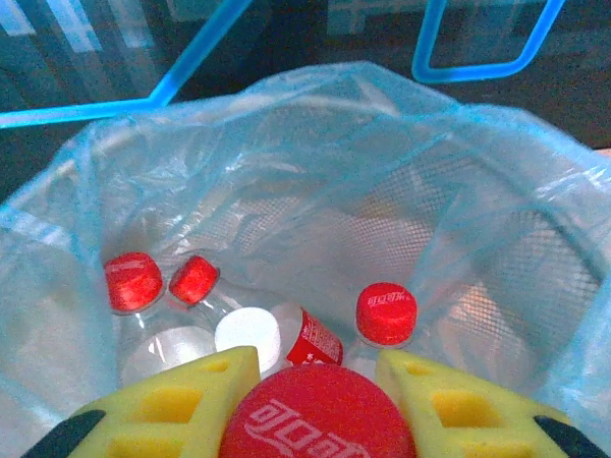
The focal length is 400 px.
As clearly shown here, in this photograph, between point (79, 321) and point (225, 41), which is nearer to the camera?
point (79, 321)

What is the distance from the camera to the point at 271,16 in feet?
1.081

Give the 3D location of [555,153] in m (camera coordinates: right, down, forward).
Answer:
(0.096, -0.029, 0.150)

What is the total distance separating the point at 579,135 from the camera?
0.523m

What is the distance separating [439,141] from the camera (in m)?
0.184

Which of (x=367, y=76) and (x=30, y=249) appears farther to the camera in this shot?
(x=367, y=76)

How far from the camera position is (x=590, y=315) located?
12.9 cm

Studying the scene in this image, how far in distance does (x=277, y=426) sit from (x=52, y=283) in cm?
16.0

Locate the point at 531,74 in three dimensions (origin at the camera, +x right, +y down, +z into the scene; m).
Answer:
(0.245, -0.167, 0.422)

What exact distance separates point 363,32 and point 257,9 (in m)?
0.096

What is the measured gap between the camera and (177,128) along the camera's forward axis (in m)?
0.196

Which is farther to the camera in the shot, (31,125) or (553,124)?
(553,124)

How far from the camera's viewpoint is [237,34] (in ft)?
1.110

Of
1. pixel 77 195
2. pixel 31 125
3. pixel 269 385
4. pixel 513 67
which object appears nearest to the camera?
pixel 269 385

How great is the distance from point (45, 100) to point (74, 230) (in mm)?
259

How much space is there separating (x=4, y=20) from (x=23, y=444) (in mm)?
308

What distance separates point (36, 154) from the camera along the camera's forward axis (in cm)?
41.6

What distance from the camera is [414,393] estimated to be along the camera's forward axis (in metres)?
0.069

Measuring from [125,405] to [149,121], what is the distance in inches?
6.28

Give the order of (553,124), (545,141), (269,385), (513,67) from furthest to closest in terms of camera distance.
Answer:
(553,124) → (513,67) → (545,141) → (269,385)

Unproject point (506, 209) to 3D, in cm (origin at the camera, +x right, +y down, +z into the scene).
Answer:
(8.8, -0.9, 17.1)

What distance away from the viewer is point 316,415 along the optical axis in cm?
6.0

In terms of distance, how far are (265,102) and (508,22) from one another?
0.294m
